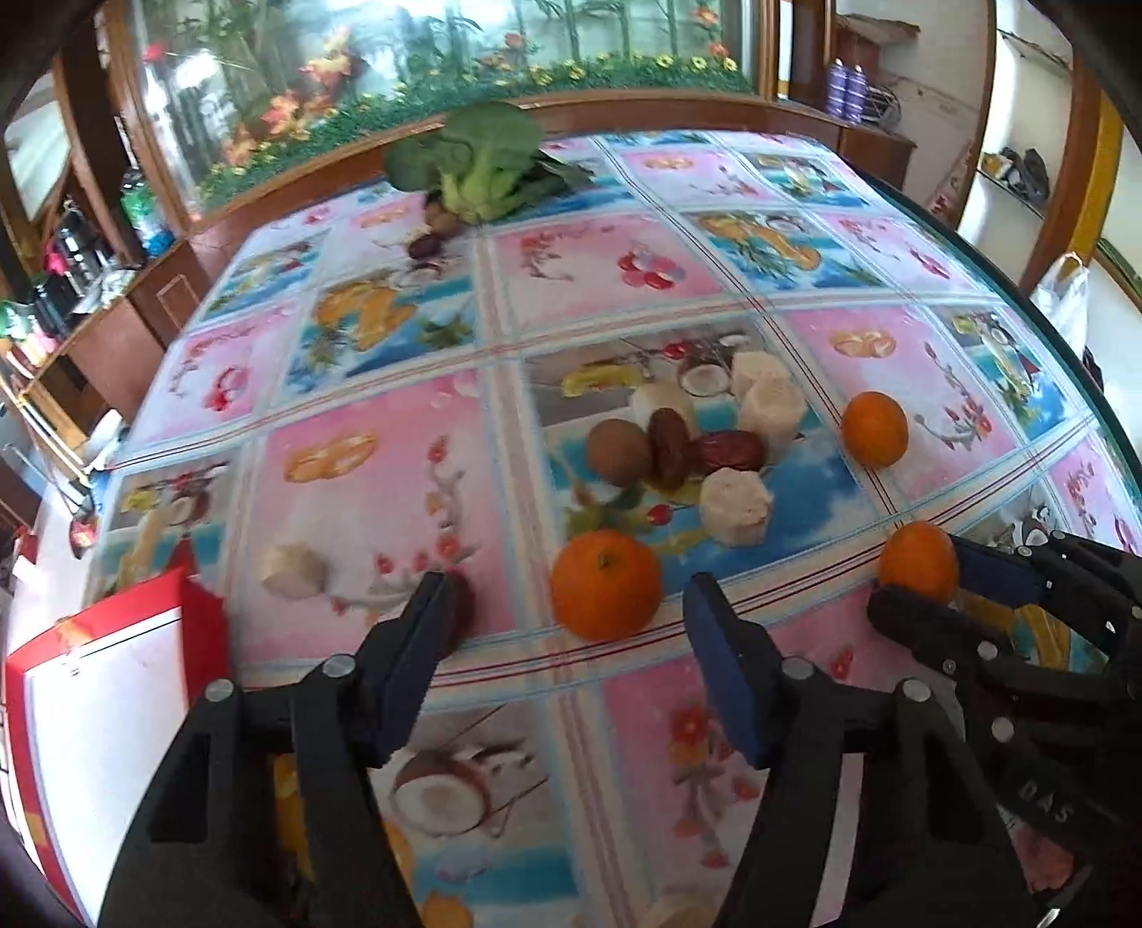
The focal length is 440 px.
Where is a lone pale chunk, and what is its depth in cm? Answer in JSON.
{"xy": [293, 570], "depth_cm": 13.0}
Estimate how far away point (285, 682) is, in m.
0.12
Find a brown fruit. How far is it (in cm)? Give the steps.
Position in the image: (619, 452)
Endpoints: (618, 418), (618, 488)
Apparent size = 488 − 418 = 70 px
Real size ≈ 2.4 cm
Depth = focal length × real size ÷ apparent size = 440 × 2.4 ÷ 70 = 15.1 cm
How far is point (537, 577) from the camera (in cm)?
14.2
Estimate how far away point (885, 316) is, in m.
0.21
